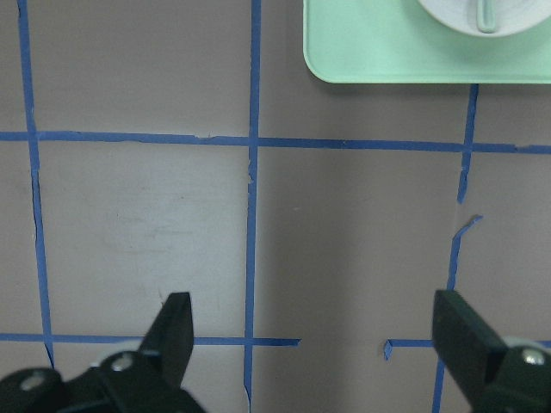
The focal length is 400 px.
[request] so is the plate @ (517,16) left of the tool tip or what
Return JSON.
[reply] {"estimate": false}
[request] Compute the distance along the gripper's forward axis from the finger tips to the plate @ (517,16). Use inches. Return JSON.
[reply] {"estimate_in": 11.7}
